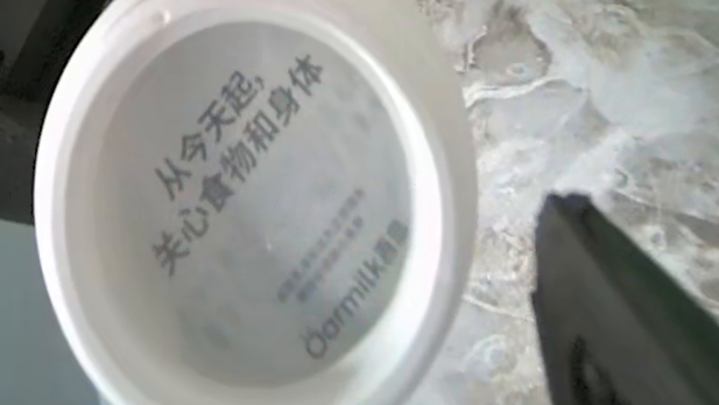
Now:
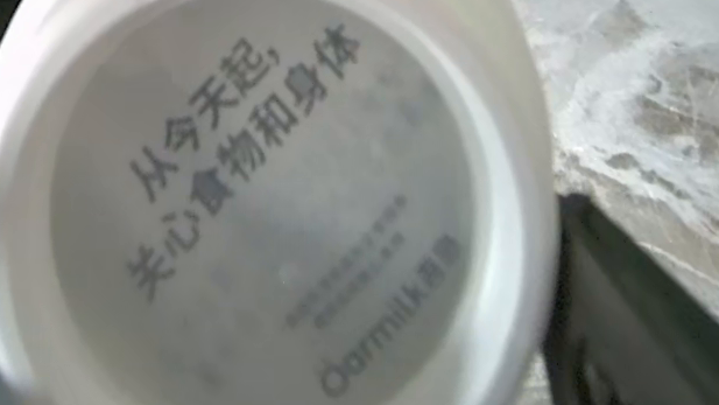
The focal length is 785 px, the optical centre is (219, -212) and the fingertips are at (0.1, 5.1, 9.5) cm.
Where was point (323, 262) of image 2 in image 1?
[302, 244]
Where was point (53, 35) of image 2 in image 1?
[96, 56]
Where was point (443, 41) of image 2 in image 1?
[380, 59]
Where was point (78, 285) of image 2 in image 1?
[117, 262]
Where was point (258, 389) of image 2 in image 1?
[256, 349]
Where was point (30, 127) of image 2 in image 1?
[80, 120]
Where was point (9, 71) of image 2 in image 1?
[65, 90]
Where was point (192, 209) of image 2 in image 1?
[202, 206]
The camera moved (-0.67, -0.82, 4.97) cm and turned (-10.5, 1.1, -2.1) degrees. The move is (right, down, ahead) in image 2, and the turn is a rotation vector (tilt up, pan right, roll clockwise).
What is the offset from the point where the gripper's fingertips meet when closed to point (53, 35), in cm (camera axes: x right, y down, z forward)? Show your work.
In image 1: (96, 56)
Lens distortion: small, but non-square pixels can throw off triangulation
Depth ≈ 8.6 cm
Right of the camera ≈ -1.8 cm
Down from the camera ≈ 2.5 cm
From the fingertips = (right, down, depth) - fingertips = (-1.8, 2.5, 8.6) - (0.1, 5.1, 9.5) = (-1.9, -2.6, -0.9) cm
Would closing now pinch that exact spot? no
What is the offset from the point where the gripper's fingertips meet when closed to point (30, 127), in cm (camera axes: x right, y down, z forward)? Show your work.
In image 1: (80, 120)
Lens distortion: small
Without the rotation = (80, 120) rotated by (10.5, -1.1, 2.1) degrees = (64, -43)
Disparity in y = -43 - 127 = -170 px
Pixels from centre = -43 - (-212) = 169 px
Depth = (focal length * move down - pixels from centre * move ahead) / disparity = (785 * (-0.82) - 169 * 4.97) / (-170) = (-643.7 - 839.93) / (-170) = -1483.63 / (-170) = 8.7 cm
Right of the camera ≈ -2.1 cm
Down from the camera ≈ 3.5 cm
From the fingertips = (right, down, depth) - fingertips = (-2.1, 3.5, 8.7) - (0.1, 5.1, 9.5) = (-2.2, -1.6, -0.8) cm
Would closing now pinch that exact spot? maybe
